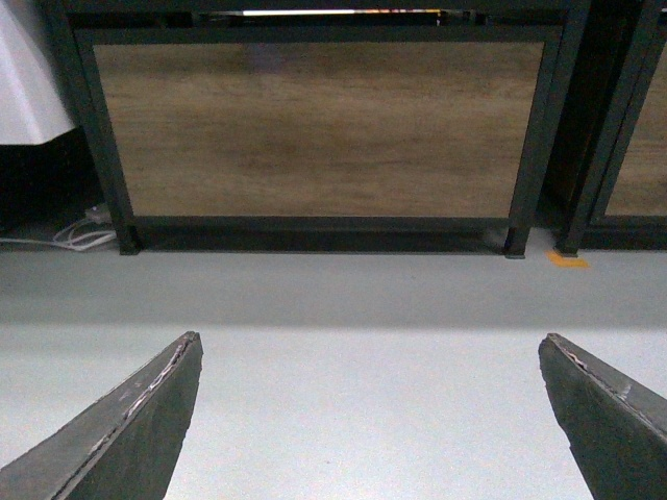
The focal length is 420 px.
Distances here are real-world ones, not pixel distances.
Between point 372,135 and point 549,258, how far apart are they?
58.3 centimetres

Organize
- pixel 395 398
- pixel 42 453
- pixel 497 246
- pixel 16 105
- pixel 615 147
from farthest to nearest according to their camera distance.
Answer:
pixel 497 246 > pixel 615 147 > pixel 16 105 > pixel 395 398 > pixel 42 453

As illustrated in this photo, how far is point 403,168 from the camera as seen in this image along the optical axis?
95.1cm

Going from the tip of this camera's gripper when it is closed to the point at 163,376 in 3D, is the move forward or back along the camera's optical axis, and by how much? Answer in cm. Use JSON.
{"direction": "back", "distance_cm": 1.9}

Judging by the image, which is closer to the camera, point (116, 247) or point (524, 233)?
point (524, 233)

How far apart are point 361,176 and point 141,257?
2.107 ft

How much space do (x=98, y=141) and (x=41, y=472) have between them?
1.063 metres

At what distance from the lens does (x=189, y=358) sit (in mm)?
92

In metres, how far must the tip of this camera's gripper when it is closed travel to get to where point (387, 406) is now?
0.651

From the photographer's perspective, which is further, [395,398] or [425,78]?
[425,78]

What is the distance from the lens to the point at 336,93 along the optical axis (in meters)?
0.866

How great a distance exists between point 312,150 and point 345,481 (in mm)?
661

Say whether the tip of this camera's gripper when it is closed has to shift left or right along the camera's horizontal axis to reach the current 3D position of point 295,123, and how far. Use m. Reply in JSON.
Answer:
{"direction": "left", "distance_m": 0.090}

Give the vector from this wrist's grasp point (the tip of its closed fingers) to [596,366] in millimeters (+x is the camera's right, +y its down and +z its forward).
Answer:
(46, 0, -17)

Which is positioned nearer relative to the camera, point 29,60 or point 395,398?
point 395,398

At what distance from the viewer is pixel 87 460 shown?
0.062m

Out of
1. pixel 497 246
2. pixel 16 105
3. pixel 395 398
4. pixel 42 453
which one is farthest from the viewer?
pixel 497 246

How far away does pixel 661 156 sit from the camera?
0.967 meters

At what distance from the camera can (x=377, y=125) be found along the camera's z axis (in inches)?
35.44

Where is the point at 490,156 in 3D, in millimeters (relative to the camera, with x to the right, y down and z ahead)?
(354, -222, 931)

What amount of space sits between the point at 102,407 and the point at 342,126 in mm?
887

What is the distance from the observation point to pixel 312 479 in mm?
590

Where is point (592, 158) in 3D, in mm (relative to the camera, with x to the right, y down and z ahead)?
(617, -229, 979)

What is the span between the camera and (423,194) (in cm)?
98.7

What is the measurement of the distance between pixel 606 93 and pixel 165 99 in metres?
0.961

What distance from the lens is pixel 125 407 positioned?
0.073 meters

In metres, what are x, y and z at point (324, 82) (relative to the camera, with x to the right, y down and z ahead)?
(-0.018, -0.357, 0.857)
